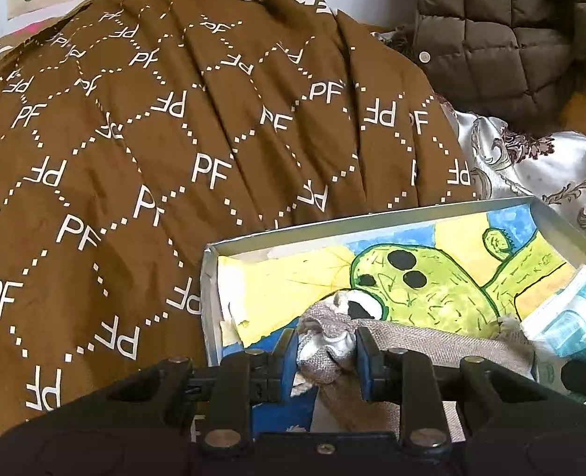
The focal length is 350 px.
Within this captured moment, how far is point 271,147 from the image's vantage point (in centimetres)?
29.9

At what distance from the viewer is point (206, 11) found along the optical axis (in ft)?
1.142

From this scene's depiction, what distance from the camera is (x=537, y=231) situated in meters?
0.322

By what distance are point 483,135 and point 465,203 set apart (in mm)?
219

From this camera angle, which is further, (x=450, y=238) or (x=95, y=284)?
(x=450, y=238)

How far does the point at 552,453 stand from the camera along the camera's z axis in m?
0.041

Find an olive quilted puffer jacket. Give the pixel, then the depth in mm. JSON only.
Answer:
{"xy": [523, 14], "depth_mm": 397}

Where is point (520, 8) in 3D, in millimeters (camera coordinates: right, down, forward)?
(366, -394, 395)

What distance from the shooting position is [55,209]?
0.211 metres

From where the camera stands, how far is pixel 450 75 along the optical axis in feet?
1.659

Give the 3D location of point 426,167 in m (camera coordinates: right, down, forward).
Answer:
(0.130, -0.070, 0.322)

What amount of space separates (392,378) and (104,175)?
24.9cm

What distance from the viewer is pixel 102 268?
213 millimetres

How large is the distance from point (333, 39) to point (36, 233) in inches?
13.77

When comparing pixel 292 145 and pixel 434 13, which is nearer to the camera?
pixel 292 145

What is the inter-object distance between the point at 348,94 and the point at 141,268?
0.247 meters

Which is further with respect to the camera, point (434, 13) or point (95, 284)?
point (434, 13)

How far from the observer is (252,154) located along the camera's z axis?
29.8 cm
